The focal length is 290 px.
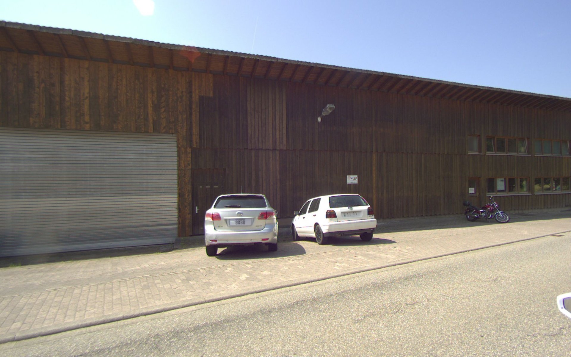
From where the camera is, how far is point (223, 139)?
12.2m

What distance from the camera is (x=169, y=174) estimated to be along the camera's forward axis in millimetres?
11887

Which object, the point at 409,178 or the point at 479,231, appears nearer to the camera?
the point at 479,231

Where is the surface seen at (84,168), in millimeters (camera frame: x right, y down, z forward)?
(-7555, -445, 10854)

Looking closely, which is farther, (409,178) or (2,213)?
(409,178)

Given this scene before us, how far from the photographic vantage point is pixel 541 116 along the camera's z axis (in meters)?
19.4

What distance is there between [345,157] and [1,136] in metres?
13.3

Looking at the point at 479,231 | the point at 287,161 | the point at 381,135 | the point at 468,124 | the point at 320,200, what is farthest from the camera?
the point at 468,124

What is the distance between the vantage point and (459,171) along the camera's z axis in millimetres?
16944

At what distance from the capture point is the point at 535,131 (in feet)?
63.1

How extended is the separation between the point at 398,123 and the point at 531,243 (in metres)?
8.66

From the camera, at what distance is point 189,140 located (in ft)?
38.5

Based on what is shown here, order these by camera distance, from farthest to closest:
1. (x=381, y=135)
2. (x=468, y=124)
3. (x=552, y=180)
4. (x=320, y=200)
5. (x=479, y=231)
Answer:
(x=552, y=180) → (x=468, y=124) → (x=381, y=135) → (x=479, y=231) → (x=320, y=200)

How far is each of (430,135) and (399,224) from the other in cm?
542

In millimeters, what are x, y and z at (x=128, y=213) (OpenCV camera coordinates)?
(-6171, 1230, 11329)

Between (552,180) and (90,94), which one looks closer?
(90,94)

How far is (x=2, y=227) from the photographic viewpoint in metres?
10.0

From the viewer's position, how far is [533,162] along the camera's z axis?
63.1 feet

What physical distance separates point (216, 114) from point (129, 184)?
14.2ft

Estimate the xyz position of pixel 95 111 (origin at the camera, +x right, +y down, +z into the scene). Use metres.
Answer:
(-6.97, -2.43, 10.64)

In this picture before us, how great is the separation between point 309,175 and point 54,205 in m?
9.97

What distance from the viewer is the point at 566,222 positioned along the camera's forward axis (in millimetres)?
12454

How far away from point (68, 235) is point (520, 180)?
25.0 metres
